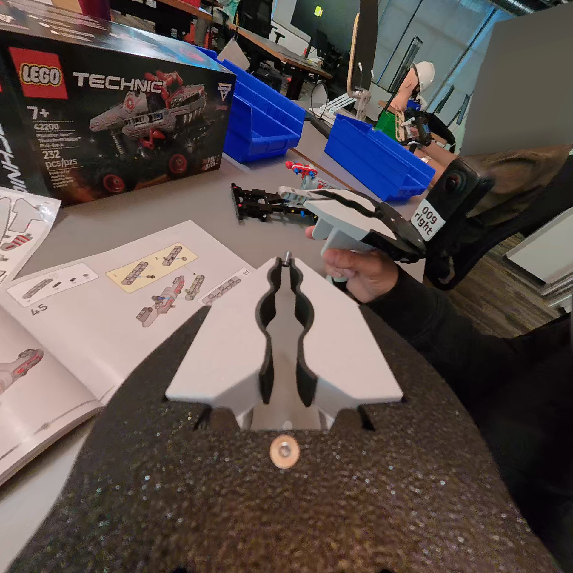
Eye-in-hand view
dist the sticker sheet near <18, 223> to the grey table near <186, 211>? The sticker sheet near <18, 223> and the grey table near <186, 211> are 6.3 inches apart.
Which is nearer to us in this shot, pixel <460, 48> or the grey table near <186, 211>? Between the grey table near <186, 211> and pixel <460, 48>, the nearer to the camera turns out to be the grey table near <186, 211>.
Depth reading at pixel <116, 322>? Pixel <116, 322> has a depth from the camera of 7.9 inches.
